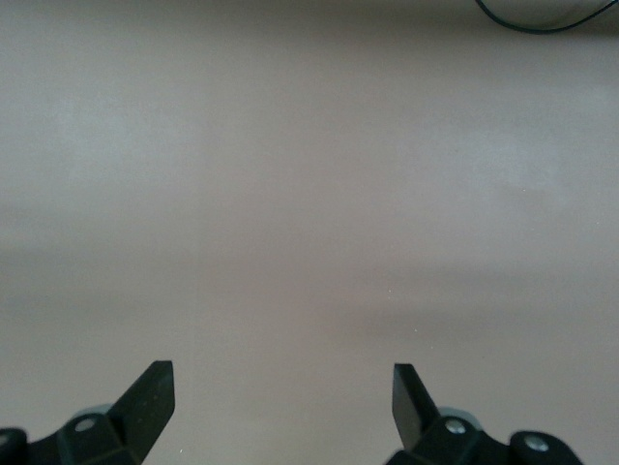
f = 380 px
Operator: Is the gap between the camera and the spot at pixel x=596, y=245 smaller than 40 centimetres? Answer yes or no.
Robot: No.
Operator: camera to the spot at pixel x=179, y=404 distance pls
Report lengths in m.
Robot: Approximately 0.589 metres.
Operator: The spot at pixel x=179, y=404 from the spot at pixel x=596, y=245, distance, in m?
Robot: Approximately 0.719 metres.
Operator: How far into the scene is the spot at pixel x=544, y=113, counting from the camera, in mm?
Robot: Approximately 573 millimetres.
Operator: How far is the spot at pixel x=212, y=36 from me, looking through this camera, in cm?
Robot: Approximately 52.8 centimetres.
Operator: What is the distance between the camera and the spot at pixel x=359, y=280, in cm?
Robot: Approximately 58.5 centimetres.
